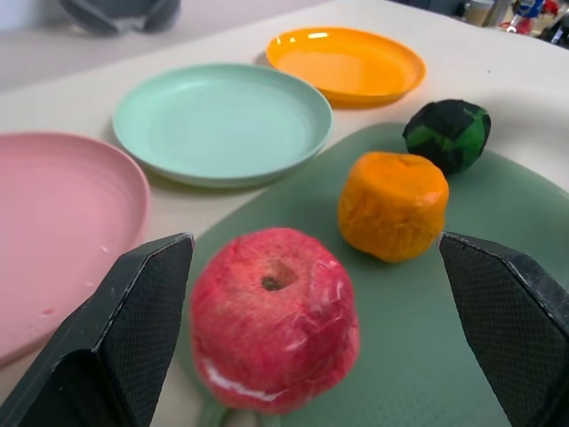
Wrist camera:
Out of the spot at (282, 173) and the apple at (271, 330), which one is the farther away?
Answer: spot at (282, 173)
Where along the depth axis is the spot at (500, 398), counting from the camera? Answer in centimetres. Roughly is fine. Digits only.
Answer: 7
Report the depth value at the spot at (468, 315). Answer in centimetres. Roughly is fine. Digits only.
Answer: 9
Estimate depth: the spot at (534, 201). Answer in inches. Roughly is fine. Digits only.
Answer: 11
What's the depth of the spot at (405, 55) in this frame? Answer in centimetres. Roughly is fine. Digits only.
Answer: 46
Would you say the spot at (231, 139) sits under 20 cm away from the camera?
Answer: No.
